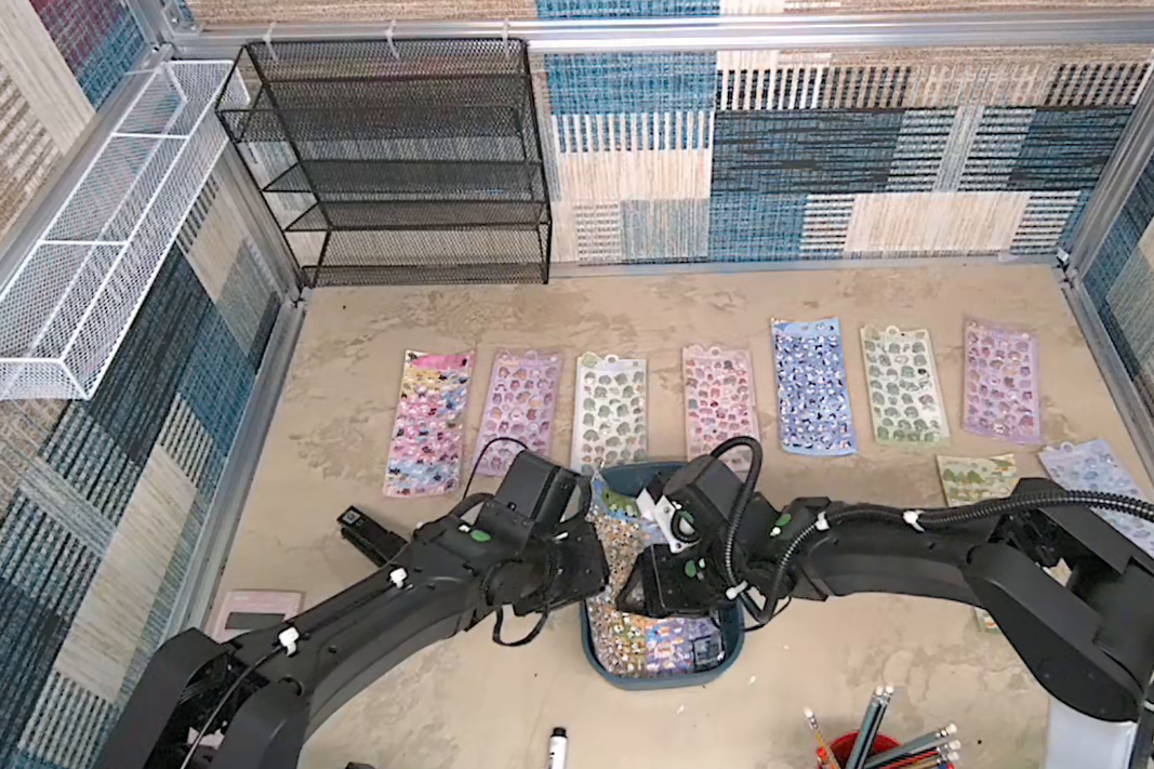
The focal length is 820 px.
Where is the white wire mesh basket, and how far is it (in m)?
(66, 312), 0.728 m
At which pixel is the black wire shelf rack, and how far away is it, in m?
(372, 161), 1.121 m
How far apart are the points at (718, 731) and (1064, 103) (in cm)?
88.0
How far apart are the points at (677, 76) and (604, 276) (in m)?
0.334
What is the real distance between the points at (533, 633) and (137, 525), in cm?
47.5
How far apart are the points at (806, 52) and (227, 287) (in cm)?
81.6
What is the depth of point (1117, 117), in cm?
108.5
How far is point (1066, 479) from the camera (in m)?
0.999
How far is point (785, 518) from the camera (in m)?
0.711
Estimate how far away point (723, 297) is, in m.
1.196
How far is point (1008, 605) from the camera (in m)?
0.486
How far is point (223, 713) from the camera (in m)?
0.435
